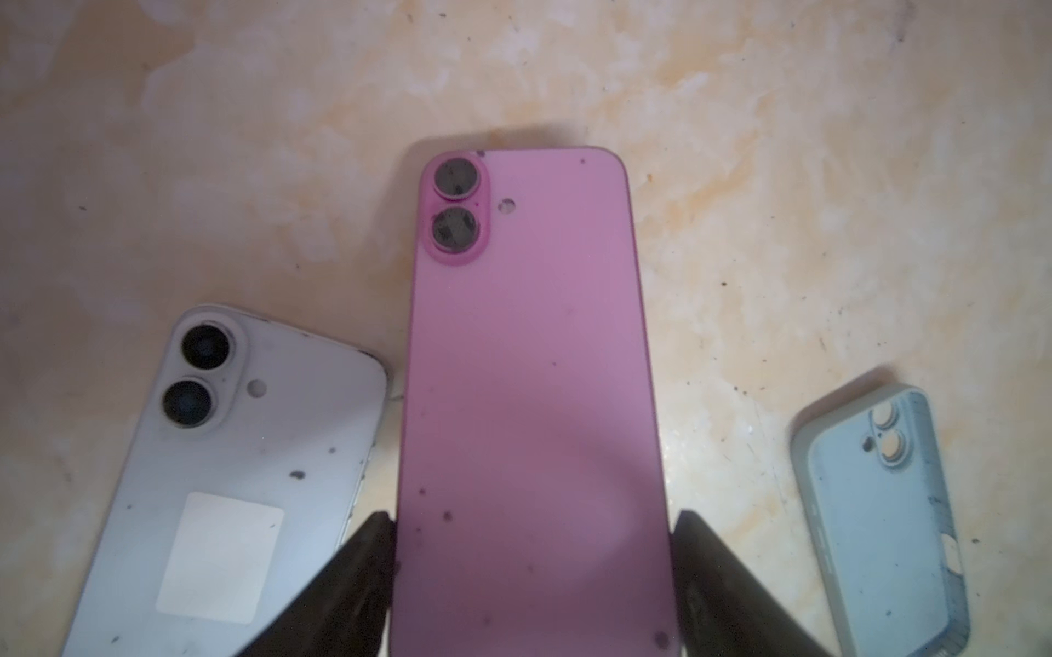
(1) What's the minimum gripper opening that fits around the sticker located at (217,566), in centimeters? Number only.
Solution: 3.2
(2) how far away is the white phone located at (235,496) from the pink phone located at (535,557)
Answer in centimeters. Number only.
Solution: 11.0
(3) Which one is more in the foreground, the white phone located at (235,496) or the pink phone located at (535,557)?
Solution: pink phone
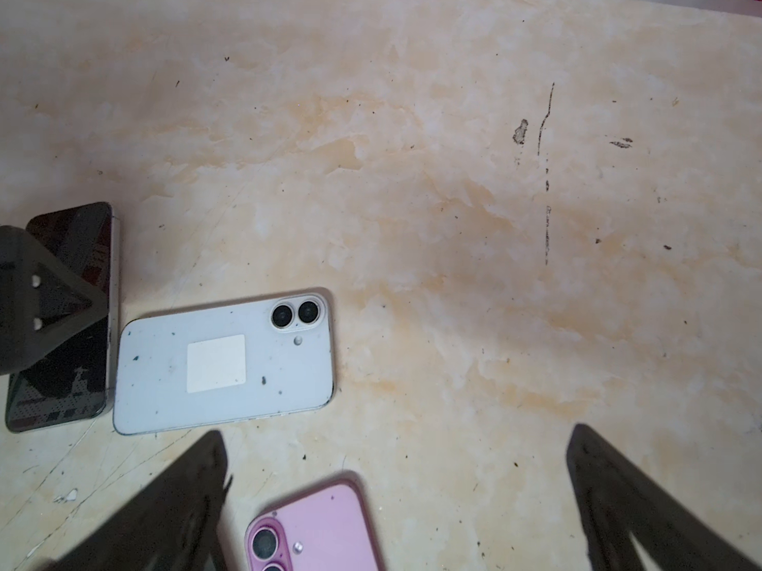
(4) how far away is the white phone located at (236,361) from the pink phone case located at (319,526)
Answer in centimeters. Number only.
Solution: 10.6
